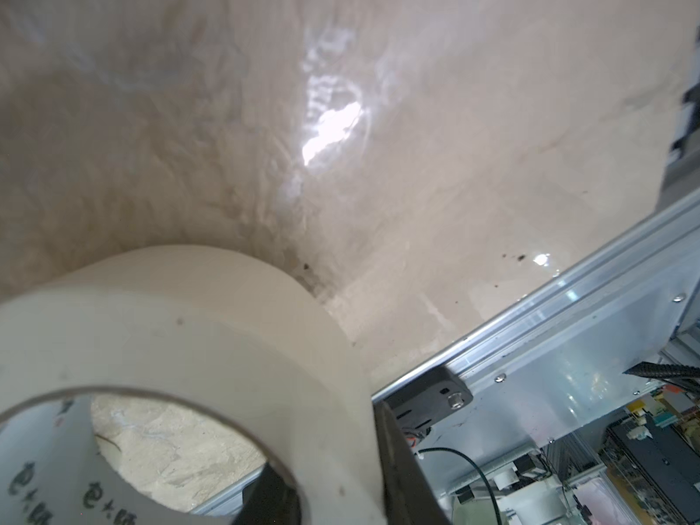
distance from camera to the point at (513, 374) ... 10 in
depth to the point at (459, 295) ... 6 in
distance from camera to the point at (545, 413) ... 15 in
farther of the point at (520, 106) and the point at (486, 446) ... the point at (486, 446)
